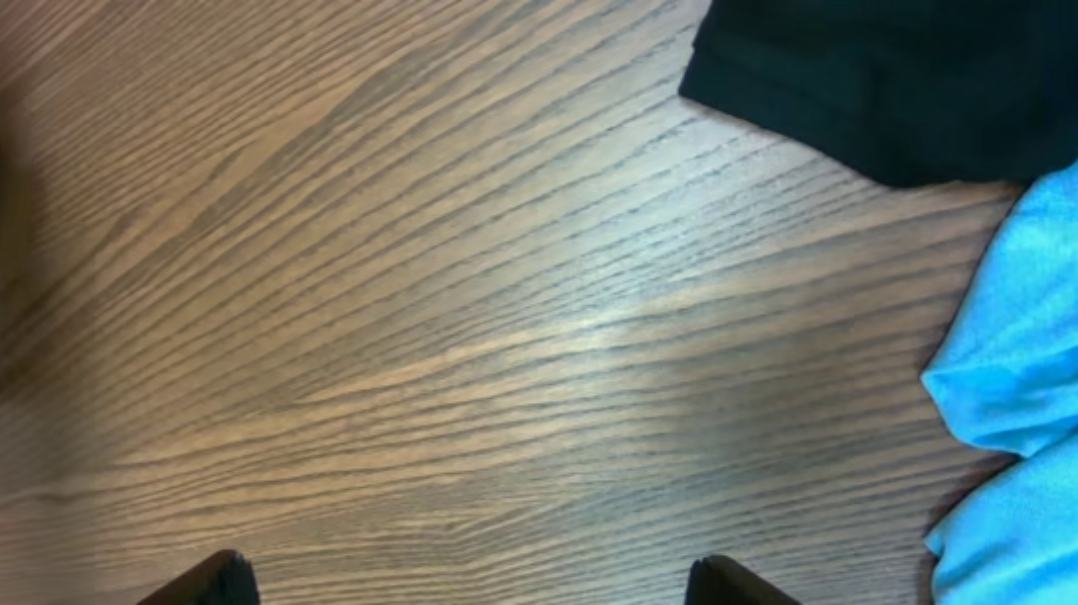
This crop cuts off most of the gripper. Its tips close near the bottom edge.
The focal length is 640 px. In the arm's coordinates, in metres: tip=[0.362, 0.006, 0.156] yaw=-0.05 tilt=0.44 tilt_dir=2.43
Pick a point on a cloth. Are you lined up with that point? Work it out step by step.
Cloth: at (938, 89)
Where the gripper would land: (621, 378)
Gap right in the image ≈ 0.088 m
Gap up in the image ≈ 0.095 m
Image right, in the arm's axes = (cos(yaw), sin(yaw)) = (cos(-0.05), sin(-0.05)) = (0.999, -0.050)
Image up, in the arm's axes = (-sin(yaw), cos(yaw)) = (0.050, 0.999)
Move = gap right · image right + gap up · image up = 0.088 · (0.999, -0.050) + 0.095 · (0.050, 0.999) = (0.093, 0.091) m
Goal = tip + move = (0.362, 0.006) + (0.093, 0.091) = (0.455, 0.097) m
Distance to move = √(0.093² + 0.091²) = 0.130 m
Lined up (within 0.02 m)? 0.130 ≥ 0.02, so no
